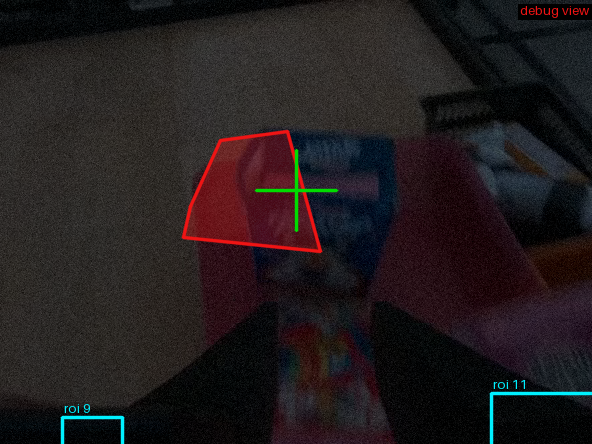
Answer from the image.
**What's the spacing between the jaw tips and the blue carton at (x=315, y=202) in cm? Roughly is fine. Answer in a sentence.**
Measured at the fingertips, my distance to the blue carton at (x=315, y=202) is 11 centimeters.

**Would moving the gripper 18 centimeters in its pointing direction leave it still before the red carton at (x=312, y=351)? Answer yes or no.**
No

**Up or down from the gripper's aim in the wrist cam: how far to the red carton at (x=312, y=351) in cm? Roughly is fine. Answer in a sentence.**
In the eye-in-hand camera, the up/down gap between the gripper's aim and the red carton at (x=312, y=351) is 7 centimeters down.

